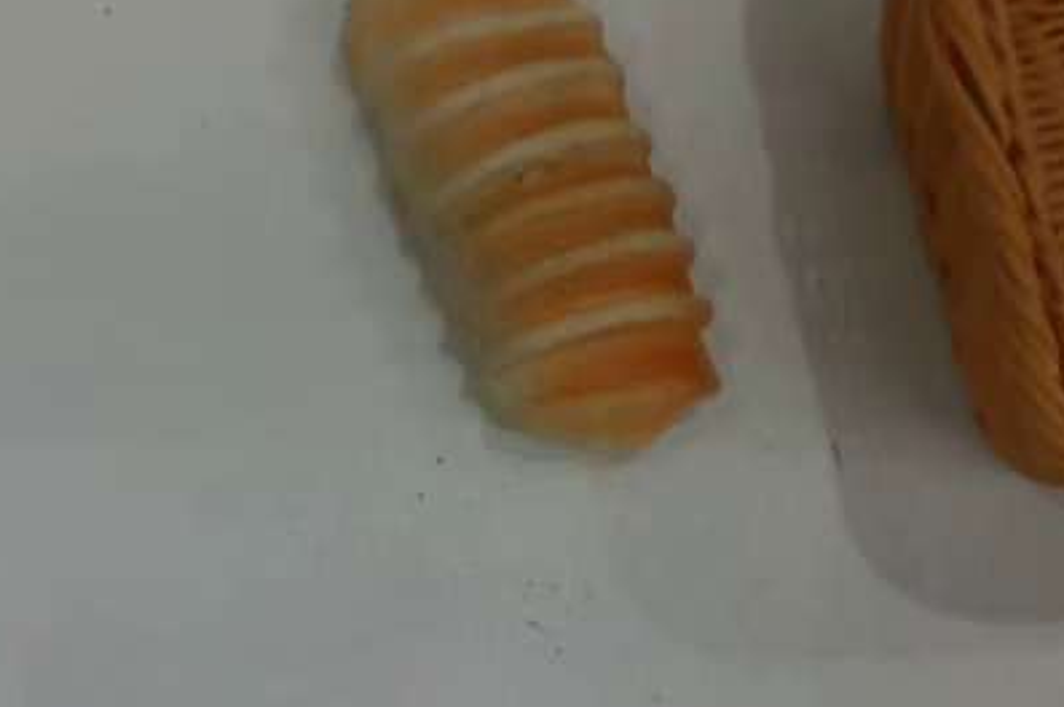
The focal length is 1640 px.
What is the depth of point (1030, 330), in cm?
33.2
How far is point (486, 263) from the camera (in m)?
0.391
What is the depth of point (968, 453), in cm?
42.6
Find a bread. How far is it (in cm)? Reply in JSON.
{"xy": [526, 212], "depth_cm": 38.8}
